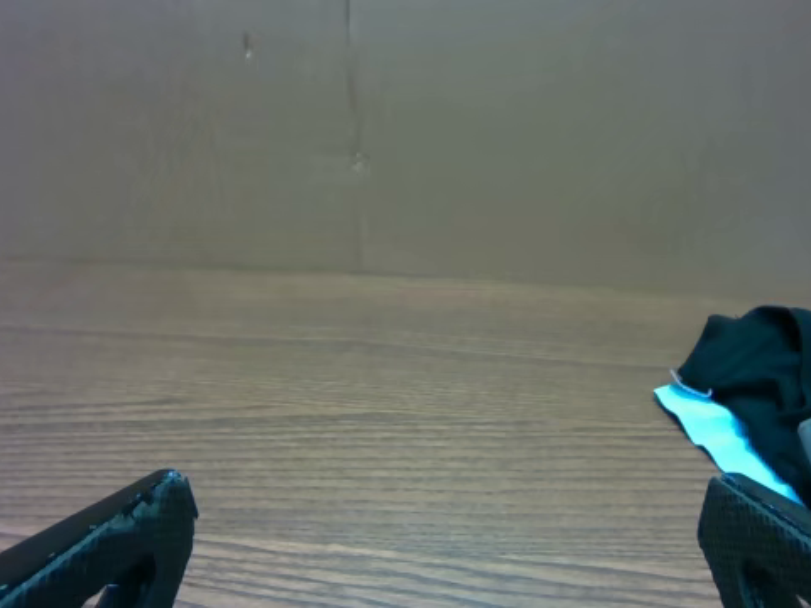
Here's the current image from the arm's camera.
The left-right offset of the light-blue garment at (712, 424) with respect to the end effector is 19cm to the right.
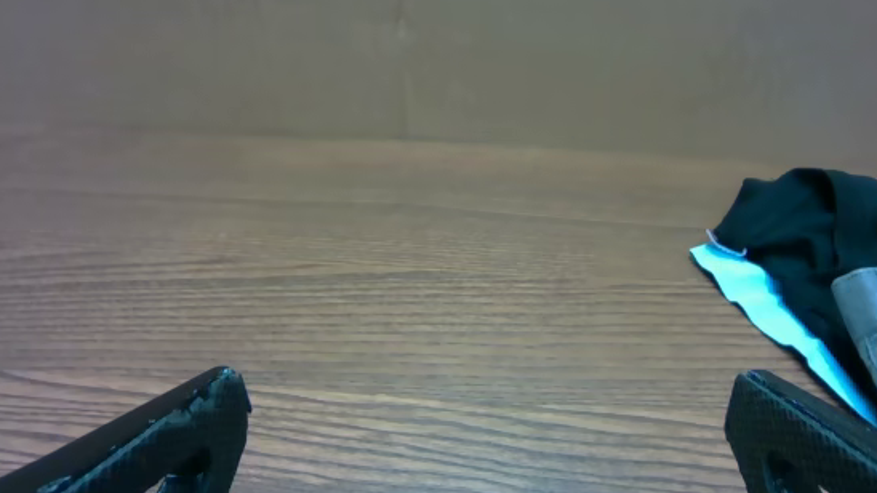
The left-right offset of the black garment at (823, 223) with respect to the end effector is 25cm to the right.
